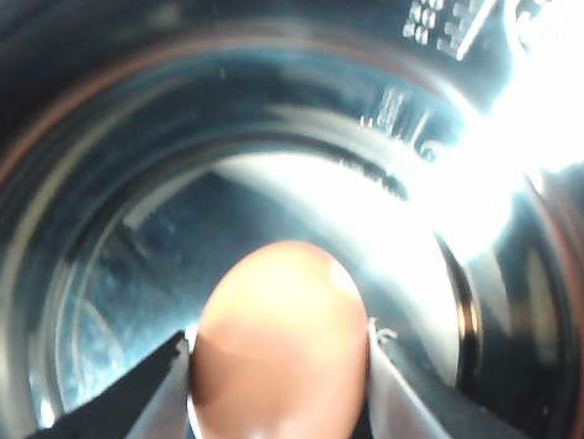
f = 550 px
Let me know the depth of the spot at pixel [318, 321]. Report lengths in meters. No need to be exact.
It's 0.11 meters away.
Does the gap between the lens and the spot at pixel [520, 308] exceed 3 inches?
yes
